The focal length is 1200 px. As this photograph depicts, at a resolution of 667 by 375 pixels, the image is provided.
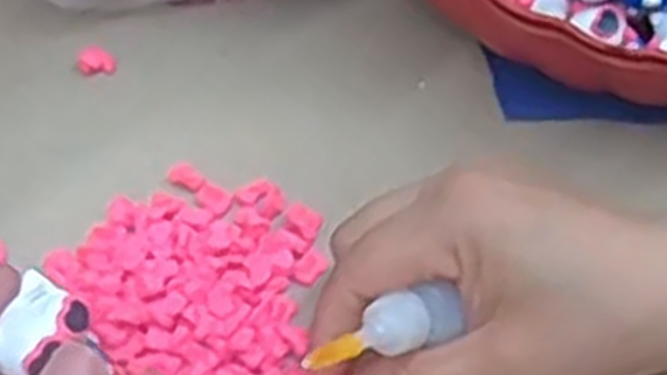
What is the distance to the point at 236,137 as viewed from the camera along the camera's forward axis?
428 millimetres

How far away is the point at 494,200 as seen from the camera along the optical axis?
12.92 inches

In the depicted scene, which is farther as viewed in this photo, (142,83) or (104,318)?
(142,83)

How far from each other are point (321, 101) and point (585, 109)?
96 mm

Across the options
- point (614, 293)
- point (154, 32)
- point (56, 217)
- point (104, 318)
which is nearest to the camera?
point (614, 293)

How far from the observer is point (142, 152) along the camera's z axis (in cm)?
42.3

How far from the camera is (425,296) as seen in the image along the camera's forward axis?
339 millimetres

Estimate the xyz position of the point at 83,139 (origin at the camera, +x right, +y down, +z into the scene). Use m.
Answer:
(-0.088, -0.017, 0.426)

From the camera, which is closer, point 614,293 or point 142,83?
point 614,293

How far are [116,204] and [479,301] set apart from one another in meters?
0.135

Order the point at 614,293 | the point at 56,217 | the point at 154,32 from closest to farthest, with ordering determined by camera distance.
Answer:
the point at 614,293 < the point at 56,217 < the point at 154,32

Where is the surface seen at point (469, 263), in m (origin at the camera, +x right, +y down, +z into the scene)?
(0.037, 0.021, 0.329)

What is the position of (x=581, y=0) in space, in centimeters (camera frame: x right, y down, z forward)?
(8.8, -6.6, 42.8)

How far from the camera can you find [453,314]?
341 millimetres

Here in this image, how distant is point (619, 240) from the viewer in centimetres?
32.6

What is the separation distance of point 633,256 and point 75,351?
14.9cm

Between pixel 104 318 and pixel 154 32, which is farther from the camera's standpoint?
pixel 154 32

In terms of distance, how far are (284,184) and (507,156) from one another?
3.16 inches

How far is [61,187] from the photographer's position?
415 millimetres

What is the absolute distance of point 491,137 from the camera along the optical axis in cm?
43.2

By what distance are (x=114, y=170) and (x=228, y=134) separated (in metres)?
0.042

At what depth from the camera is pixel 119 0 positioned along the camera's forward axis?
1.485ft

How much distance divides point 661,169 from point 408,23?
0.355 feet
